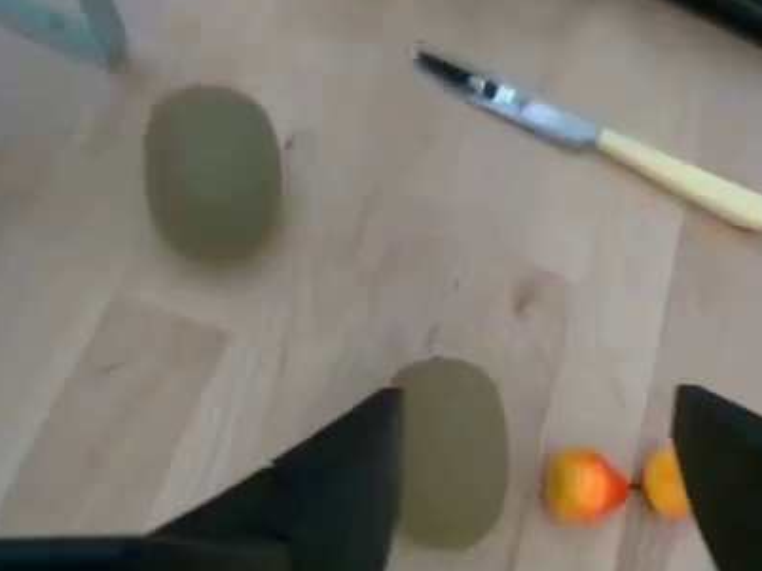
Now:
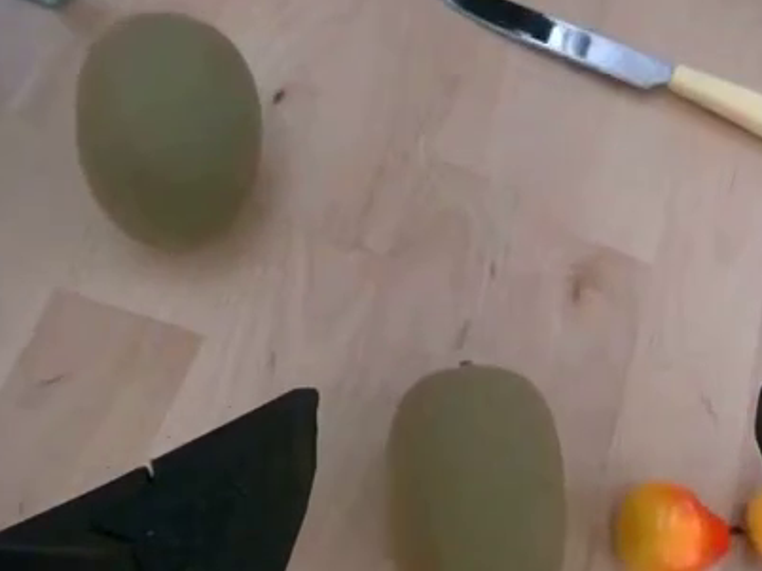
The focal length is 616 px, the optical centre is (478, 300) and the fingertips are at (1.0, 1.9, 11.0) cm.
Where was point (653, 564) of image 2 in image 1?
[570, 507]
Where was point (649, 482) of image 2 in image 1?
[571, 449]
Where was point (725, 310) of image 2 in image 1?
[634, 320]
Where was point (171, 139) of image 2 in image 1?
[221, 184]
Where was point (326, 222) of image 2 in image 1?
[327, 245]
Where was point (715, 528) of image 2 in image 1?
[618, 484]
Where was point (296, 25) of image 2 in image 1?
[302, 87]
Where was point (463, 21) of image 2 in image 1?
[434, 88]
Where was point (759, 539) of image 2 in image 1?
[649, 492]
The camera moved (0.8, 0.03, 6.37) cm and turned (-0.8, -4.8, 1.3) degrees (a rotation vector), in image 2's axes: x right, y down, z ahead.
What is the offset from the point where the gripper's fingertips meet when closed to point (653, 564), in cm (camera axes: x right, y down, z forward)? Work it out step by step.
Same point in image 1: (570, 507)
Lens distortion: small
Corrected for the turn = (570, 507) rotated by (0.8, 4.8, -1.3) degrees = (628, 498)
Parallax in y = 498 − 564 = -66 px
Pixels from centre = 498 − 300 = 198 px
Depth = (focal length × move down − pixels from centre × move ahead) / parallax = (616 × 0.03 − 198 × 6.37) / (-66) = (18.48 − 1261.26) / (-66) = -1242.78 / (-66) = 18.8 cm
Right of the camera = (x − centre x) × depth / focal length = (653 − 478) × 18.8 / 616 = 5.3 cm
Down from the camera = (y − centre y) × depth / focal length = (564 − 300) × 18.8 / 616 = 8.1 cm
Offset = (right, down, depth) − fingertips = (5.3, 8.1, 18.8) − (1.0, 1.9, 11.0) = (4.3, 6.2, 7.8) cm
Is that point where the fingertips would close? no
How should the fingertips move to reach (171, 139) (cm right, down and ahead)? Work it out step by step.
Same point in image 1: (221, 184)
Lens distortion: small
Corrected for the turn = (221, 184) rotated by (0.8, 4.8, -1.3) degrees = (277, 184)
Parallax in x = 277 − 171 = 106 px
Pixels from centre = 277 − 478 = -201 px
Depth = (focal length × move right − pixels from centre × move ahead) / parallax = (616 × 0.8 − (-201) × 6.37) / 106 = (492.8 − (-1280.37)) / 106 = 1773.17 / 106 = 16.7 cm
Right of the camera = (x − centre x) × depth / focal length = (171 − 478) × 16.7 / 616 = -8.3 cm
Down from the camera = (y − centre y) × depth / focal length = (139 − 300) × 16.7 / 616 = -4.4 cm
Offset = (right, down, depth) − fingertips = (-8.3, -4.4, 16.7) − (1.0, 1.9, 11.0) = (-9.3, -6.3, 5.7) cm
Is that point where the fingertips would close? no
